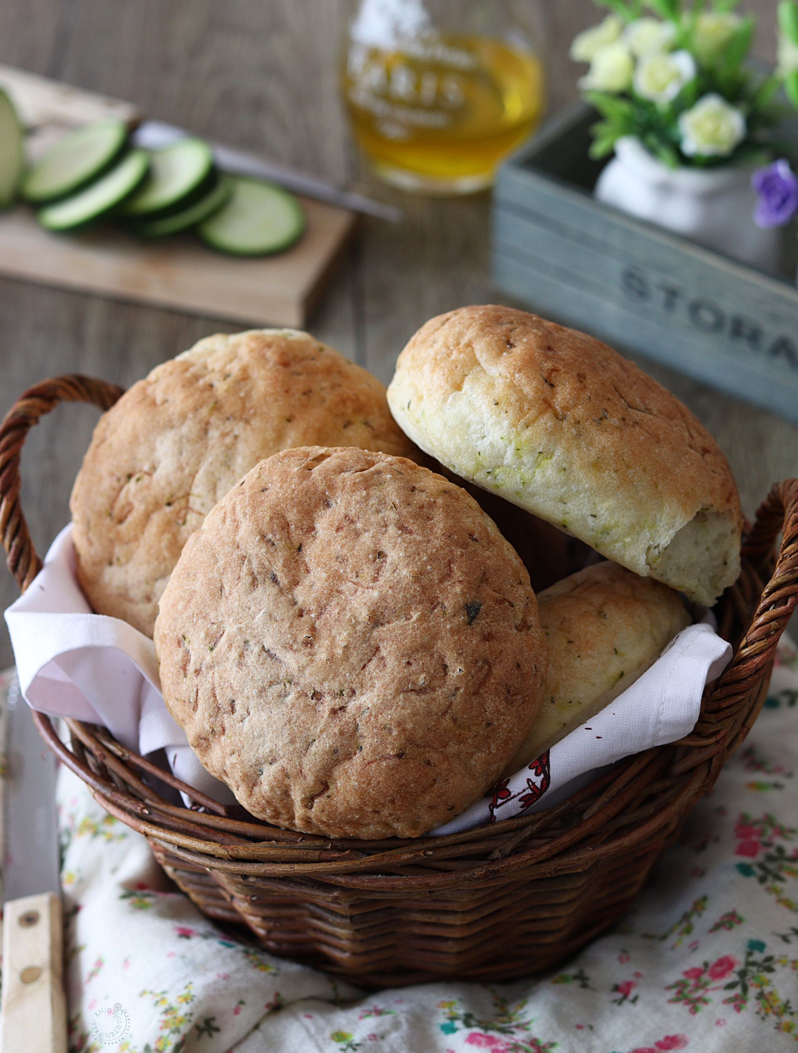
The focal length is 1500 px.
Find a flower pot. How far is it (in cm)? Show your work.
Location: (691, 203)
Opposite edges: (607, 165), (777, 243)
Span in pixels = √((777 − 607)² + (243 − 165)²) = 187 px
Real span ≈ 7.7 cm
Distance from the camera = focal length × real span ÷ span in pixels = 1500 × 7.7 ÷ 187 = 61.8 cm
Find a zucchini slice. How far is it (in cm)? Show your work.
Location: (98, 195)
Opposite edges: (48, 227), (148, 161)
Span in pixels = √((148 − 48)² + (227 − 161)²) = 120 px
Real span ≈ 5.4 cm
Distance from the camera = focal length × real span ÷ span in pixels = 1500 × 5.4 ÷ 120 = 67.5 cm
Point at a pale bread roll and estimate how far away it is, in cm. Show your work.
Location: (574, 442)
Opposite edges: (413, 338), (738, 550)
Span in pixels = √((738 − 413)² + (550 − 338)²) = 388 px
Real span ≈ 10.5 cm
Distance from the camera = focal length × real span ÷ span in pixels = 1500 × 10.5 ÷ 388 = 40.6 cm
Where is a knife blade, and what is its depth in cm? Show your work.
Location: (267, 171)
Opposite edges: (135, 129), (402, 217)
Span in pixels = √((402 − 135)² + (217 − 129)²) = 281 px
Real span ≈ 13.2 cm
Distance from the camera = focal length × real span ÷ span in pixels = 1500 × 13.2 ÷ 281 = 70.5 cm
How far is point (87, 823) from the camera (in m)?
0.474
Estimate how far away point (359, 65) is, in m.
0.680
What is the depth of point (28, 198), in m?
0.681
